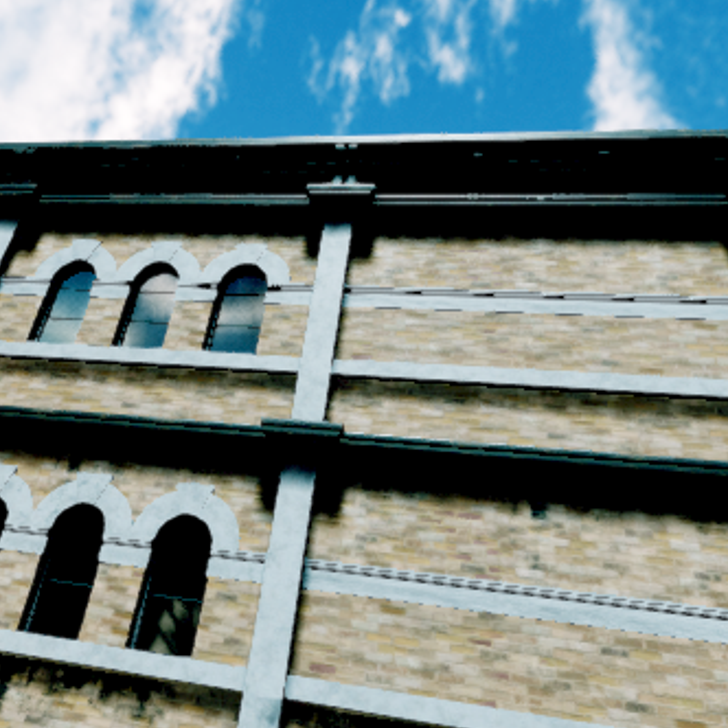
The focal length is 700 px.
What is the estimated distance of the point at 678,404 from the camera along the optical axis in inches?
248

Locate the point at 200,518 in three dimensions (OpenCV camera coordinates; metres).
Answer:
(-1.43, 1.34, 5.90)

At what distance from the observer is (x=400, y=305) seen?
22.9 ft

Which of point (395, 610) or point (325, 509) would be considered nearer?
point (395, 610)

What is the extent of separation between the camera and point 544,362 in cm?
659

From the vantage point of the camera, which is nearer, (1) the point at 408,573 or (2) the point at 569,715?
(2) the point at 569,715

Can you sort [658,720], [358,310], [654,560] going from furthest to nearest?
1. [358,310]
2. [654,560]
3. [658,720]

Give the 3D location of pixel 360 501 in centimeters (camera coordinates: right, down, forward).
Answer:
(-5, 116, 595)

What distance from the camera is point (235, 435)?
6130 mm

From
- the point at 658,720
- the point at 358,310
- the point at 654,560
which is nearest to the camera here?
the point at 658,720

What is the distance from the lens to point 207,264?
7.45 meters

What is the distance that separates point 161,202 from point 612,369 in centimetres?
497

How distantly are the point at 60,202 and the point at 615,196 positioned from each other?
599cm

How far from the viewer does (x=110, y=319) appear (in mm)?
7124

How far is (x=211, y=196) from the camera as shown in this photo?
7696 mm

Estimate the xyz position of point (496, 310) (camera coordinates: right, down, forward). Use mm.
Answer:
(1211, -503, 6903)

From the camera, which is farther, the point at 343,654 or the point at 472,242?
the point at 472,242

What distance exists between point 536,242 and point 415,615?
3885mm

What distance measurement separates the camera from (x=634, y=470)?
5.84m

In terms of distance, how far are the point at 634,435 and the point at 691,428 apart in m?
0.45

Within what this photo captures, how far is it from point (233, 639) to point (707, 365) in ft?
15.1

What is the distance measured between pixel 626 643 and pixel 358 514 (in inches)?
84.2

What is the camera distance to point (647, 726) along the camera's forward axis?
5017 mm
